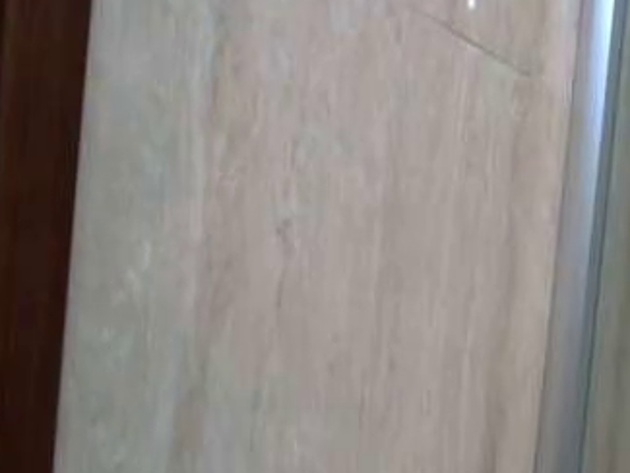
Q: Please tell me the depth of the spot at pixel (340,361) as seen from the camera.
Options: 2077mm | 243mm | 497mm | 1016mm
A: 497mm
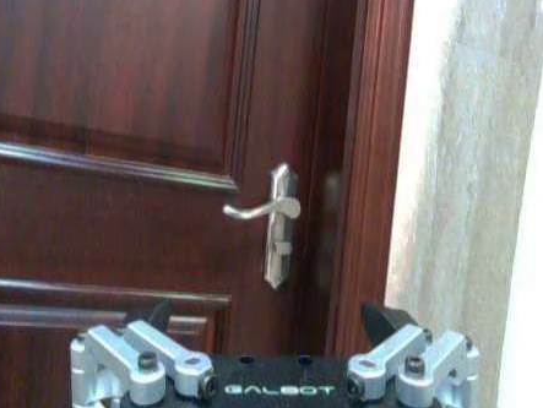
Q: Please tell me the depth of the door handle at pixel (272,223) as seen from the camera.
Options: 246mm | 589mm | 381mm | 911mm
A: 589mm
